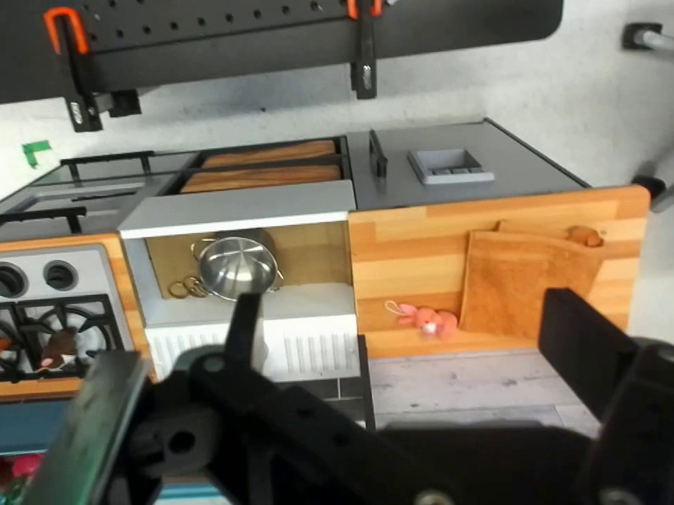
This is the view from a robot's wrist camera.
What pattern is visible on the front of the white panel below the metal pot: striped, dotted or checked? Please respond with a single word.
Striped
Find out if the spot at pixel (x=659, y=435) is farther than 7 inches from the camera
Reply YES or NO.
NO
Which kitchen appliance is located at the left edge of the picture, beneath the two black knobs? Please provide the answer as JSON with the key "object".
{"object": "gas stove"}
Please give distance of the point near (x=431, y=321) from the spot at pixel (x=415, y=173). Give it in inches.
10.1 inches
Ranking the point near (x=431, y=321) and the spot at pixel (x=289, y=62) by distance from the camera, which comes out farther?
The point near (x=431, y=321)
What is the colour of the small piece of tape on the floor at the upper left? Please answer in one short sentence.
The piece of tape is green.
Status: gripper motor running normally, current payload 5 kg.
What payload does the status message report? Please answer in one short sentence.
The reported payload is 5 kg.
